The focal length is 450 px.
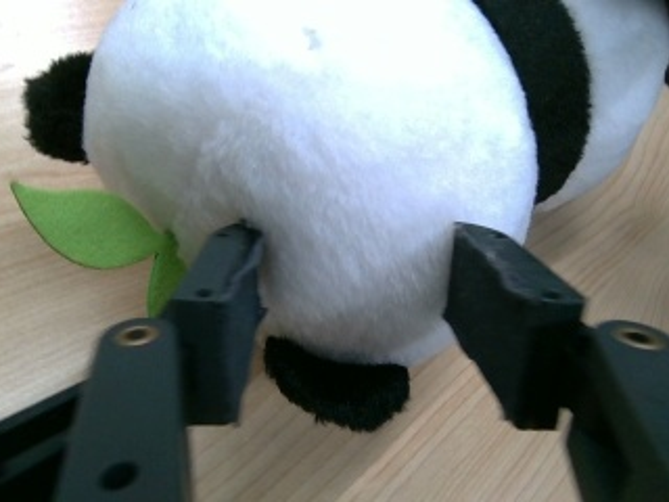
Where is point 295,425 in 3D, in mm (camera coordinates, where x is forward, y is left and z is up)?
(155, 13, -60)

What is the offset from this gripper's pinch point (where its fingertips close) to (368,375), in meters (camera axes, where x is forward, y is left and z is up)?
(0.009, -0.005, -0.027)

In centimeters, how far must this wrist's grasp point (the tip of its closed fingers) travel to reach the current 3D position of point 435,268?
2.3

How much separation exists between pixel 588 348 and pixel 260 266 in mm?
63

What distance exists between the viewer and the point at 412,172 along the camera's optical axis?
0.096 m

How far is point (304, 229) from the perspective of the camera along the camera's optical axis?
9.5 centimetres

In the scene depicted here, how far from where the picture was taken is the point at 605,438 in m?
0.067

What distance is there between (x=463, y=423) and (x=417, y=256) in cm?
11.3

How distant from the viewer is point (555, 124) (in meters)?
0.151

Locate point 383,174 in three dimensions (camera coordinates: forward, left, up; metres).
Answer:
(0.101, -0.011, 0.017)

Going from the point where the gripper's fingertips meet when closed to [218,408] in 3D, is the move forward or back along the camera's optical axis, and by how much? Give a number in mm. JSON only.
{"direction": "back", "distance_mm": 37}

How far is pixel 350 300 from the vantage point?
10.9cm

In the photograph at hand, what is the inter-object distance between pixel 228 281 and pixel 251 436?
93 mm

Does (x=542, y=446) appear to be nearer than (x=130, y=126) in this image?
No

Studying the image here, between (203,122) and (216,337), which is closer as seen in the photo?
(216,337)

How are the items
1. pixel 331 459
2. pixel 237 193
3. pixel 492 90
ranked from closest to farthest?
pixel 237 193, pixel 492 90, pixel 331 459

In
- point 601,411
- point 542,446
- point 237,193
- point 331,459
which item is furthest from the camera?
point 542,446

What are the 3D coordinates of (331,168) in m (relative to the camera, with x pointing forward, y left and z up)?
(0.097, 0.001, 0.018)

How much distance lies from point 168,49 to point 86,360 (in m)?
0.099

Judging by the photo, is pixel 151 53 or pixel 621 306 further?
pixel 621 306

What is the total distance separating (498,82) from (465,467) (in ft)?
0.441

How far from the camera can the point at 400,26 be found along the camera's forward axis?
0.353 feet

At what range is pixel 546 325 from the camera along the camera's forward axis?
7.3cm

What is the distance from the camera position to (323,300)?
0.361ft

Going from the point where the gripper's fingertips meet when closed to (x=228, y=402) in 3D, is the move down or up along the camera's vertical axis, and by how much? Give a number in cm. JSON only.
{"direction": "down", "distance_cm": 1.9}

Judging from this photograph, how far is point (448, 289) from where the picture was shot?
10.1cm

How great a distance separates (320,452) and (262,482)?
22mm
